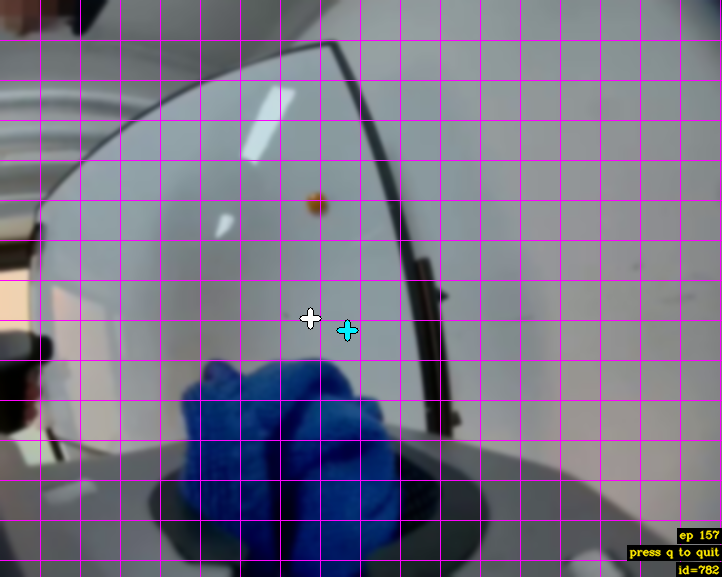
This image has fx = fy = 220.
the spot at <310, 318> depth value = 34.5cm
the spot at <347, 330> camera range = 34.6cm
